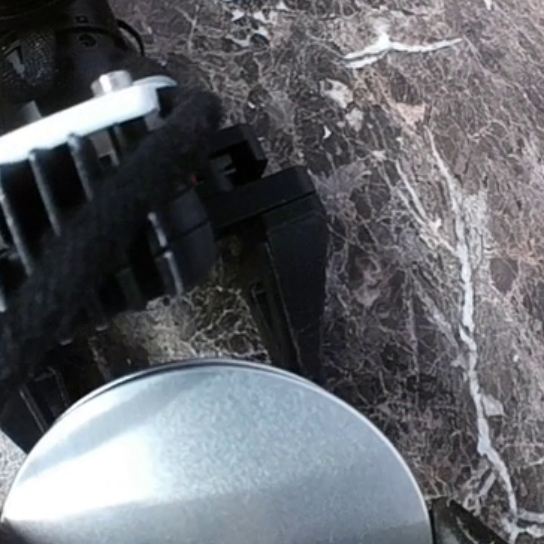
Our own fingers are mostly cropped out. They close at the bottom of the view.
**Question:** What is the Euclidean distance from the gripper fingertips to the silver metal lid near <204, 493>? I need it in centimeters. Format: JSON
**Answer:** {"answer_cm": 1.4}

